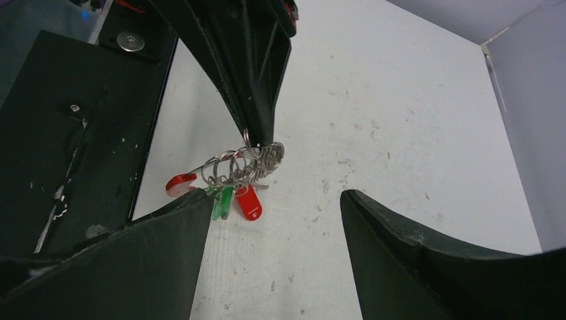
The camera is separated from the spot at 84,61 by 32.6 cm.
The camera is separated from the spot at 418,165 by 49.0 cm.
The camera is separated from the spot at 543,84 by 63.9 cm.
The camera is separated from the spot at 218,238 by 31.7 cm.
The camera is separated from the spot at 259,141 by 18.0 cm.
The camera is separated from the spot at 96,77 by 32.5 cm.
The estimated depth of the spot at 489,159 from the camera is 58.6 cm.
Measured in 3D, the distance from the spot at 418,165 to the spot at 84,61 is 50.0 cm.
